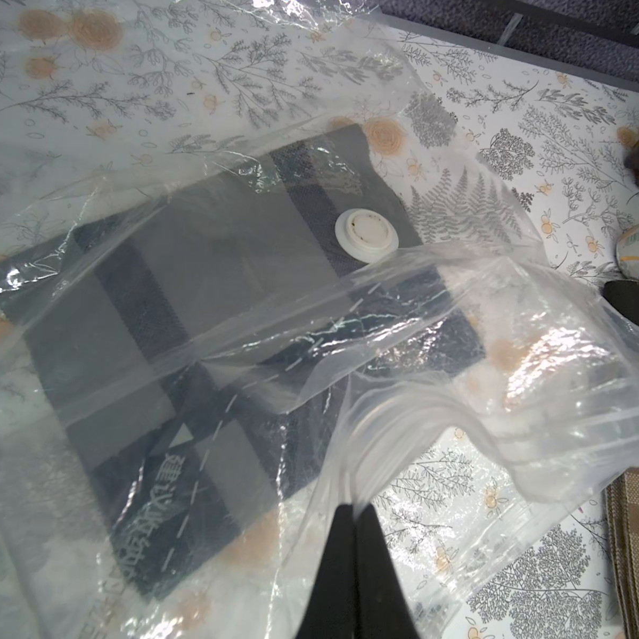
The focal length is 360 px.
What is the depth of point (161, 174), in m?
0.299
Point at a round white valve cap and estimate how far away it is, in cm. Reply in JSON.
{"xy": [367, 235], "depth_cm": 32.0}
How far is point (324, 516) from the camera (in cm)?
25.3
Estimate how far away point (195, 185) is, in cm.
30.2
